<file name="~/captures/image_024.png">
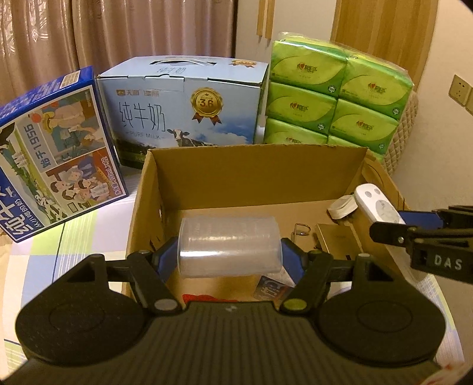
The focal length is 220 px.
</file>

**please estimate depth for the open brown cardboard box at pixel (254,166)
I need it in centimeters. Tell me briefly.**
It's about 30.0 cm away.

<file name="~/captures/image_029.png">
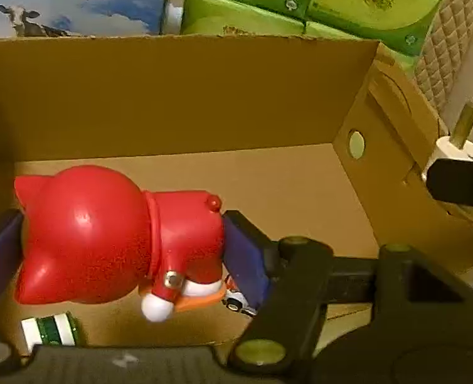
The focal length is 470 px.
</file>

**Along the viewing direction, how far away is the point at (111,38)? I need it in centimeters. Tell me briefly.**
Looks like 29.0 cm.

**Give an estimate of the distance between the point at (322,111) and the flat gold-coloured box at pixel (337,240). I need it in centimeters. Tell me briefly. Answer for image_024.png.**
About 22.7 cm apart.

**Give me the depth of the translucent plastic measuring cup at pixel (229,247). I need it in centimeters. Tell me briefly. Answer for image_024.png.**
Looks like 13.6 cm.

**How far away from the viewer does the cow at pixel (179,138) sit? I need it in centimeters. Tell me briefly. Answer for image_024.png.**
It's roughly 33.8 cm from the lens.

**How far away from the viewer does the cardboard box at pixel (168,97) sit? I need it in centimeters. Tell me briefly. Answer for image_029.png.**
The camera is 34.8 cm from the cardboard box at pixel (168,97).

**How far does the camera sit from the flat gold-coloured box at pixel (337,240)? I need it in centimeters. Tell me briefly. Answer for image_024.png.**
It's roughly 30.1 cm from the lens.

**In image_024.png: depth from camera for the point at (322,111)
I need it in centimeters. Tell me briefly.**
Looks like 36.1 cm.

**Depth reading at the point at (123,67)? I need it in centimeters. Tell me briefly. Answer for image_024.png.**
I'd estimate 30.7 cm.

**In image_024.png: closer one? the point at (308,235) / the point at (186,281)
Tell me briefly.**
I'd say the point at (186,281).

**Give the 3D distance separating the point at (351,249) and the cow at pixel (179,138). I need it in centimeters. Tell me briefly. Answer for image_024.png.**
approx 32.5 cm

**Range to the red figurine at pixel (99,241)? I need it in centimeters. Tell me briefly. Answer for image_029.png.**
Roughly 12.3 cm.

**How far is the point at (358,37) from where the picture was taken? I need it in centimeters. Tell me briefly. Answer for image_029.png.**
The camera is 45.2 cm from the point at (358,37).

